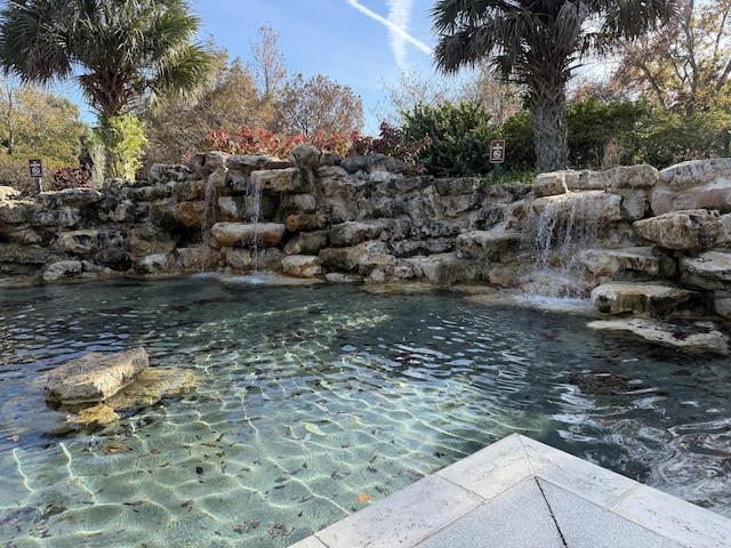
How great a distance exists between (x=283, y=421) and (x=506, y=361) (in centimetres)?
241

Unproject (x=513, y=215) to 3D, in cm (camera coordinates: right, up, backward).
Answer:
(291, 116, -898)

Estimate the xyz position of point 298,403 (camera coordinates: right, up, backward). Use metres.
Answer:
(-0.55, -1.07, -3.76)

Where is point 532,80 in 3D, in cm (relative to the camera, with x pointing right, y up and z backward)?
(409, 473, -1118)

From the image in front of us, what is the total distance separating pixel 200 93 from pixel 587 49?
11512 mm

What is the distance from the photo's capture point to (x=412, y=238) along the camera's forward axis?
33.9 feet

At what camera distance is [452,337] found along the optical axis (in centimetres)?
548

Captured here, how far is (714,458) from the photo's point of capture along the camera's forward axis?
2.86 metres

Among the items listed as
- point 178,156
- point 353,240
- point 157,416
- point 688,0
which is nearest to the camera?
point 157,416

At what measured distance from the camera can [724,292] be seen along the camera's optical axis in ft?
19.4

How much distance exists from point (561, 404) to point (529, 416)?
377 mm

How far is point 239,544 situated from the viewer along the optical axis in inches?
87.0

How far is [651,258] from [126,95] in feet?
47.7

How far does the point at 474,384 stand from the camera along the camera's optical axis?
4117 mm

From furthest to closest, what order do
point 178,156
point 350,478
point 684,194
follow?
point 178,156 → point 684,194 → point 350,478

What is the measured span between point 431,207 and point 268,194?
380cm

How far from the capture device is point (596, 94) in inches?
809

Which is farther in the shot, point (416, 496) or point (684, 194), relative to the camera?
point (684, 194)

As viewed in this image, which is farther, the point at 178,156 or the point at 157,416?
the point at 178,156

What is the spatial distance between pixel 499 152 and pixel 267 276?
5.85 metres

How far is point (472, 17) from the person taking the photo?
10.9 metres

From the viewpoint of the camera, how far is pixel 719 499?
8.05 feet

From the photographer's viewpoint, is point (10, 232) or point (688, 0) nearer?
point (10, 232)
